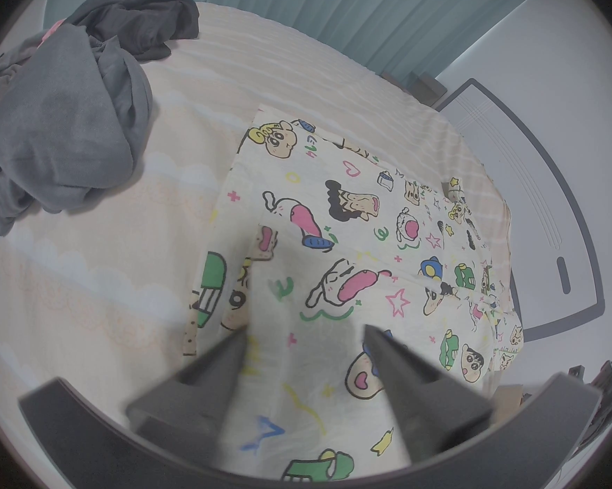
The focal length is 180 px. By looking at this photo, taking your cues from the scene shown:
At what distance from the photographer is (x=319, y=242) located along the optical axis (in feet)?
0.401

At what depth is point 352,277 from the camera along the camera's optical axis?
12.3 cm

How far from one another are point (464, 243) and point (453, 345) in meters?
0.201

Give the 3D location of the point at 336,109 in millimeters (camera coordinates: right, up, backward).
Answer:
(47, 207, -234)

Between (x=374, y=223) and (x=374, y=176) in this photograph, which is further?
(x=374, y=176)

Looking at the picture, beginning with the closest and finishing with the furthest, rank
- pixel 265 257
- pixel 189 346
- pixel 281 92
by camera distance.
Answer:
pixel 189 346 → pixel 265 257 → pixel 281 92

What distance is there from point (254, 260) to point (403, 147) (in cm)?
37.0

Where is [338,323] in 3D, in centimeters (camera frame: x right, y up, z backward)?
(2.0, -4.8, -10.4)

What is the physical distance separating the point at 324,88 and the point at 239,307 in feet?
1.193

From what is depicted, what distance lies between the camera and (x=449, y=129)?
526mm

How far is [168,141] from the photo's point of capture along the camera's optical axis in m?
0.098

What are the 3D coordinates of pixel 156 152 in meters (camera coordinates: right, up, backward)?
(-0.102, 0.061, -0.092)

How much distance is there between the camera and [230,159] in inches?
4.54

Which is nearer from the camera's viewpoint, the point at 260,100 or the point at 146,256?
the point at 146,256

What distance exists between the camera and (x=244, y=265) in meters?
0.094

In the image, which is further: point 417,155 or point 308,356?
point 417,155

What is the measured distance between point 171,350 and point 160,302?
0.080 ft

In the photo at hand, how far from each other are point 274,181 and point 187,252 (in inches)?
2.95

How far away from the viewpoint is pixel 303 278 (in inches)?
4.22

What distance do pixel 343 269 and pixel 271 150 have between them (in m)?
0.109

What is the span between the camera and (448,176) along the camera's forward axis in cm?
39.4

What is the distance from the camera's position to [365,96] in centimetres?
36.1

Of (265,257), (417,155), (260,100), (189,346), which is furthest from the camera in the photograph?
(417,155)
